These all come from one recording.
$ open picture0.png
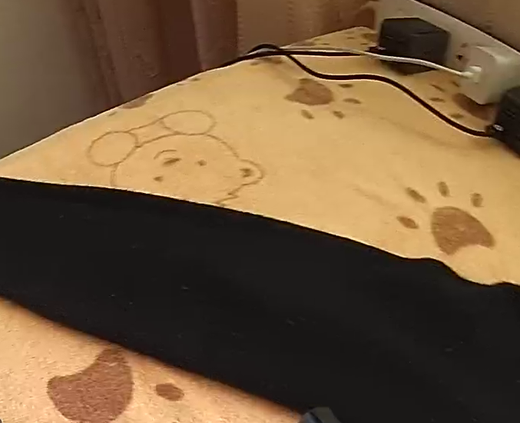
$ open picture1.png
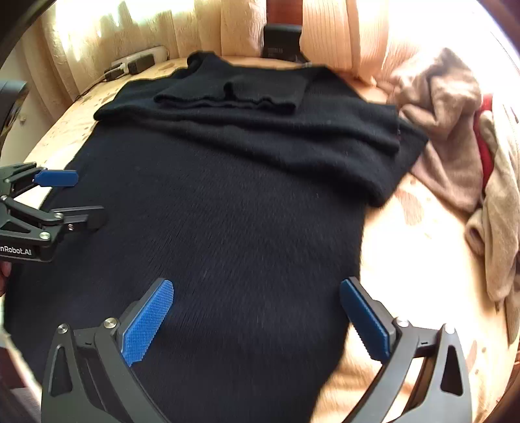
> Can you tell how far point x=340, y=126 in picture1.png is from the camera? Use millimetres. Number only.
135
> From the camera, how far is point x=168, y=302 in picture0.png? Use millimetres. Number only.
216
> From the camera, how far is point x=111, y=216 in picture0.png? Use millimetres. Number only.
255
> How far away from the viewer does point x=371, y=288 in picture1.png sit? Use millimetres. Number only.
107
